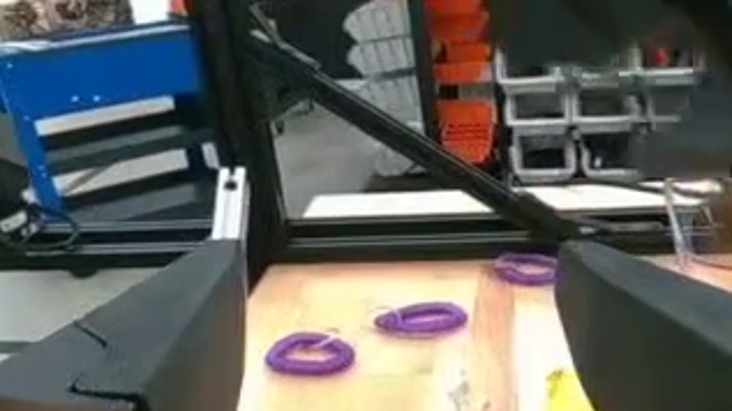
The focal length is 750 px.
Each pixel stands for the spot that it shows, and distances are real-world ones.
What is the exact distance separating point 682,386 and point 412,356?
1.585 feet

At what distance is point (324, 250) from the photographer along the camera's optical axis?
688 millimetres

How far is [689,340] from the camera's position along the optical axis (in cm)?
7.2

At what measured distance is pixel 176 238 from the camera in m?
0.676

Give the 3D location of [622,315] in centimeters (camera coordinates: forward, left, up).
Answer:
(7.9, -2.6, -1.1)

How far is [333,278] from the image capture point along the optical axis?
2.199 ft

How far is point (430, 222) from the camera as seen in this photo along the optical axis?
690 millimetres

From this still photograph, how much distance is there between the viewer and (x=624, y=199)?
0.651 meters

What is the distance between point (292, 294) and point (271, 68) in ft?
0.652

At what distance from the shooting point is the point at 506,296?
0.617m

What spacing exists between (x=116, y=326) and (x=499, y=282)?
58.8 centimetres

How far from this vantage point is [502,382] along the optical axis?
1.655ft

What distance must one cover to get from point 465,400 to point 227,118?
0.268m

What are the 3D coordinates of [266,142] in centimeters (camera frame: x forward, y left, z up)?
(59.1, 8.0, 5.1)

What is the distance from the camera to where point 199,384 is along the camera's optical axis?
62 mm

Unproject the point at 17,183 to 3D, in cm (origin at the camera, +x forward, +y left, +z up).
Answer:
(69.3, 33.4, 2.1)

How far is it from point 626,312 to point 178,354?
4.5 centimetres
